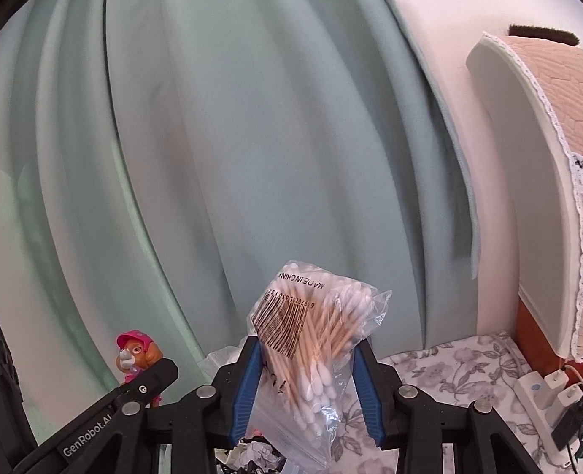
Does this frame include the cotton-swab bag? Return a boolean. true
If you stretched a string from the point at x=522, y=331 straight to the point at x=262, y=198, how long would it be? (in cm) 54.7 cm
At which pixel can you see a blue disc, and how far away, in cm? not in view
Judging by depth only, is the point at x=314, y=95 nearer to the viewer than the point at x=475, y=429? Return a boolean. false
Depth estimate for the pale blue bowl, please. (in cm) not in the image
